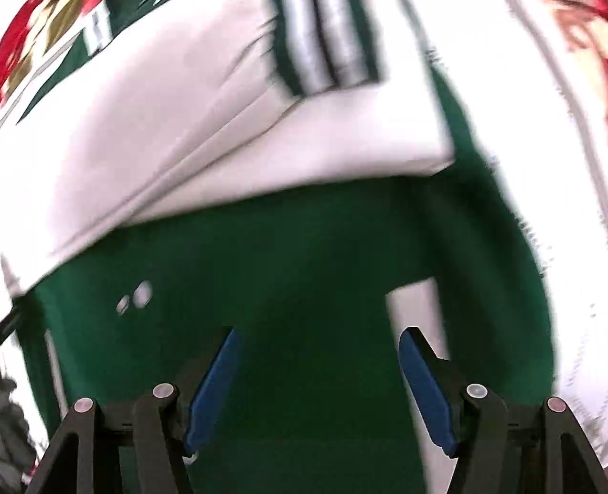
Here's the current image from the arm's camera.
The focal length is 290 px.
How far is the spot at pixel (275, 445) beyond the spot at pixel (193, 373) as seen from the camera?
Approximately 47 mm
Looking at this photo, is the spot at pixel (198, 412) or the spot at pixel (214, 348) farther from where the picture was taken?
The spot at pixel (214, 348)
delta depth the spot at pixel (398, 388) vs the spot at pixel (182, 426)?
Approximately 50 mm
